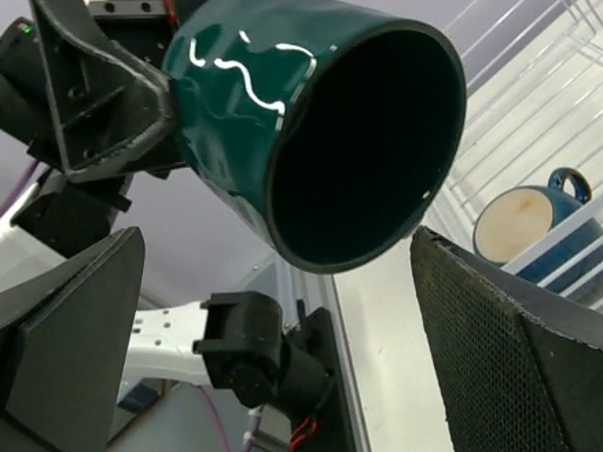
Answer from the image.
The estimated width of the dark green mug is 9.9 cm.
Between the light blue cup and the rack, the object deeper in the scene is the rack.
Relative to the camera, the dark green mug sits at a depth of 21.6 cm.
